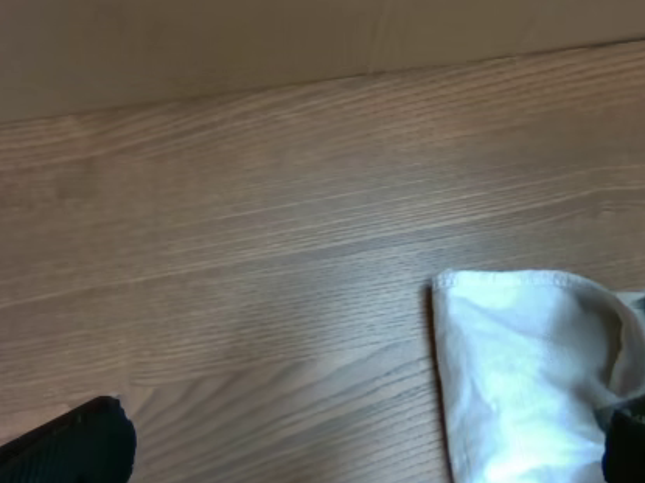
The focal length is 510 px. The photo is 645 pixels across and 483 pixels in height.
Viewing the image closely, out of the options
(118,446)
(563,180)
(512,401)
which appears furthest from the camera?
(563,180)

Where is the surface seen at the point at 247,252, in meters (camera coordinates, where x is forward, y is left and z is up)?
(0.450, 0.064, -0.010)

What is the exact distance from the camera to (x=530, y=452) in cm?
40.1

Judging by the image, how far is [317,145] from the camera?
47.5cm

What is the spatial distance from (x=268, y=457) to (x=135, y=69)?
32.9 cm

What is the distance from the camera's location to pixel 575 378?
0.41m

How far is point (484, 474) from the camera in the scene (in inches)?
15.67

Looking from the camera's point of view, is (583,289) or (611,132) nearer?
(583,289)

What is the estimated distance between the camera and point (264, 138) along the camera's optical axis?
0.48 meters

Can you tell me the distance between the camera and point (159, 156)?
475 millimetres

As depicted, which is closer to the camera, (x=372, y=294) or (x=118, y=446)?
(x=118, y=446)

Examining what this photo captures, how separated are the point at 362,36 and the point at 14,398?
0.41 metres

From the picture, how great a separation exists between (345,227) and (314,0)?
18.6 cm

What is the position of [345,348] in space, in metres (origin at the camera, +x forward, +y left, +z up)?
(0.427, -0.021, -0.091)

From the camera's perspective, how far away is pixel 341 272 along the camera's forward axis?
44.4cm

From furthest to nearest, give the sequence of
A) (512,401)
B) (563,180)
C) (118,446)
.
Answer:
(563,180)
(512,401)
(118,446)

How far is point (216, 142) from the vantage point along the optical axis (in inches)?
18.80

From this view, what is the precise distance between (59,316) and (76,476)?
0.40m

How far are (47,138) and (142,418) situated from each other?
0.27 metres

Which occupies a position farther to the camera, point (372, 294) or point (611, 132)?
point (611, 132)

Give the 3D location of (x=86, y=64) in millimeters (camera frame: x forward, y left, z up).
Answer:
(404, 180, 136)

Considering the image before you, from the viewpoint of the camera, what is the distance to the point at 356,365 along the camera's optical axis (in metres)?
0.42

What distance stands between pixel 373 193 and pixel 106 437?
388 millimetres
